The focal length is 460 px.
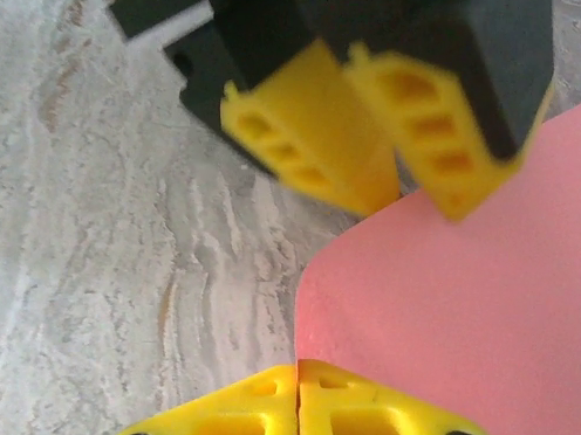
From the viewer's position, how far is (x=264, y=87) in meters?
0.105

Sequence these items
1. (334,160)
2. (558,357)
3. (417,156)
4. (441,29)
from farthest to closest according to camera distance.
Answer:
(558,357) → (334,160) → (417,156) → (441,29)

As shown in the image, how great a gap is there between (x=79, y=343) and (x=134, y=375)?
0.066 feet

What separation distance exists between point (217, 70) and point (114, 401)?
3.89 inches

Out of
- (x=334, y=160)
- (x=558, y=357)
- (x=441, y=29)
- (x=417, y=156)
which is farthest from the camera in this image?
(x=558, y=357)

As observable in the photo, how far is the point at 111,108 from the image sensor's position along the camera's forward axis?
17.7 cm

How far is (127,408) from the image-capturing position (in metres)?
0.133

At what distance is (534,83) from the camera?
0.093 m

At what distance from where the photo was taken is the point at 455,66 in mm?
74

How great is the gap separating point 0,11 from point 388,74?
0.626 ft

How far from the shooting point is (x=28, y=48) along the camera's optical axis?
186 millimetres

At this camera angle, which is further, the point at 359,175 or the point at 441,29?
the point at 359,175

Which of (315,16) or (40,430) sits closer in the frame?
(315,16)

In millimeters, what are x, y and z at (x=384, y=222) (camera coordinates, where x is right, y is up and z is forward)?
(29, -2, 142)

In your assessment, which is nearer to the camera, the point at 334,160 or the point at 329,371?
the point at 329,371

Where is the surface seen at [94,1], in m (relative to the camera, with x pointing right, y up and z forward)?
(-0.087, 0.095, 0.200)

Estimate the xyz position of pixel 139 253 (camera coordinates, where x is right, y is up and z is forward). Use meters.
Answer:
(-0.050, -0.012, 0.154)

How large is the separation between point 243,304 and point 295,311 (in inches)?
0.70

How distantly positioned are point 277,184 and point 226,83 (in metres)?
0.068

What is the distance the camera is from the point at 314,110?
0.116m

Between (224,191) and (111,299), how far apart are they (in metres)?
0.053

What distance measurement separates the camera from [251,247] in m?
0.158

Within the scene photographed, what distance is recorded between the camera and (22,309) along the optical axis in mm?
143
